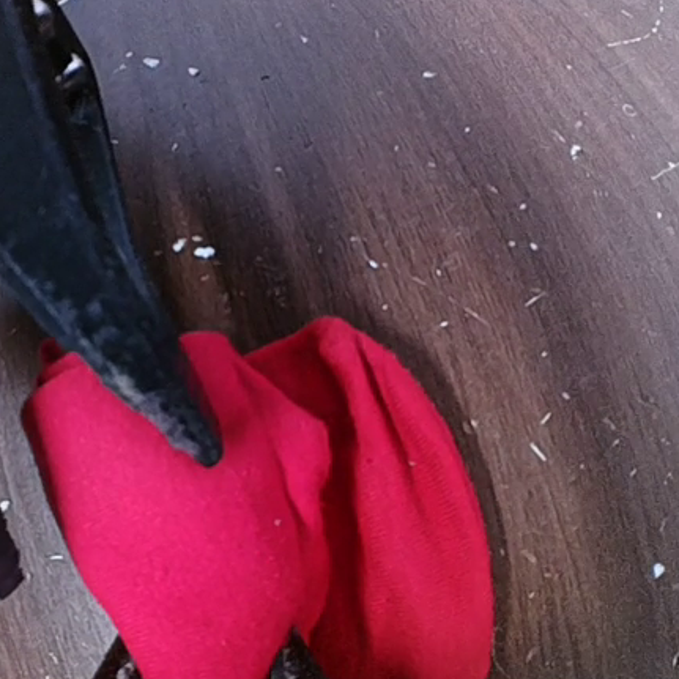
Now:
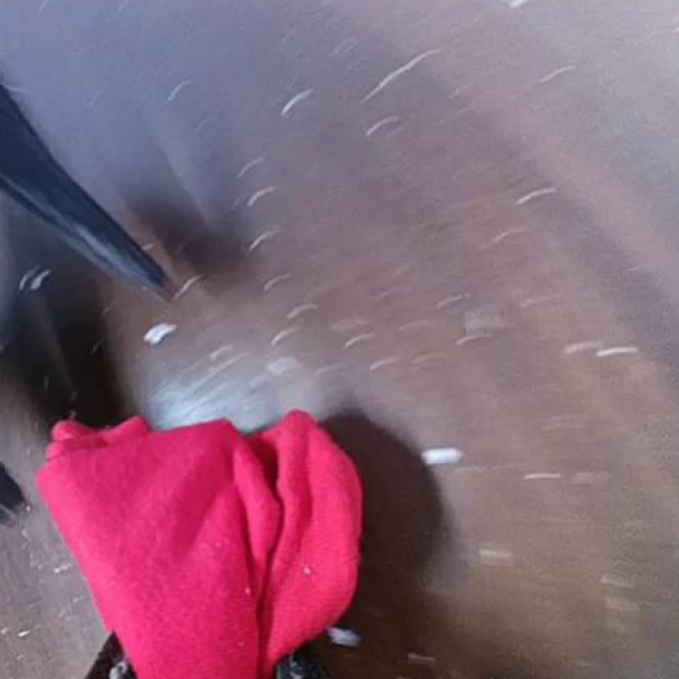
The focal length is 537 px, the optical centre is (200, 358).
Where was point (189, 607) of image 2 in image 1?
moved
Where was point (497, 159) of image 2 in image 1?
out of view
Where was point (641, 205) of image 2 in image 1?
out of view
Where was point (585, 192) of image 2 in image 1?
out of view
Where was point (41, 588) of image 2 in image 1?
hidden
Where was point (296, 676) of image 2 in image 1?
on the gripper
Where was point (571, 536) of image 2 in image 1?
out of view
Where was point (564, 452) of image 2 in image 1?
out of view
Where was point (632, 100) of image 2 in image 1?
out of view
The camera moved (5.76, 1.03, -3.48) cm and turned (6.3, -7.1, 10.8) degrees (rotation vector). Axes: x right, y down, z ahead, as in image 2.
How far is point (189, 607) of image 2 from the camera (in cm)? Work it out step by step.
Match in image 1: it moved, so can't triangulate
Depth ≈ 7.3 cm
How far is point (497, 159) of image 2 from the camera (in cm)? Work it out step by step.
Match in image 1: out of view, so can't triangulate
Depth ≈ 10.0 cm
